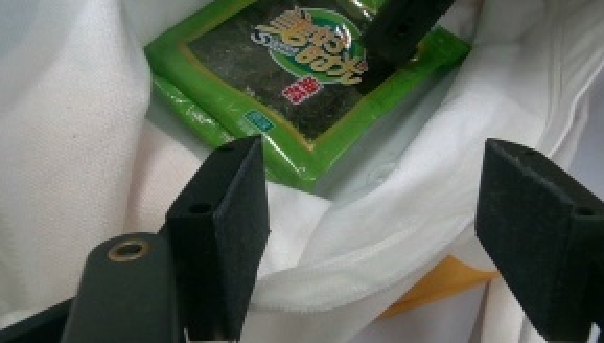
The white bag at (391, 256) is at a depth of 13 cm.
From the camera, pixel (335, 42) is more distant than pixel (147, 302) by 17 cm.
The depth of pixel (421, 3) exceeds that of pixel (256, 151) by 9 cm.
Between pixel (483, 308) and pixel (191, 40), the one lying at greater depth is pixel (191, 40).
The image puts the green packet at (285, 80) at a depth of 22 cm.
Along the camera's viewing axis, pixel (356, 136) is 20 cm out.
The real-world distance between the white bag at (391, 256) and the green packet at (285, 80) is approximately 12 cm.
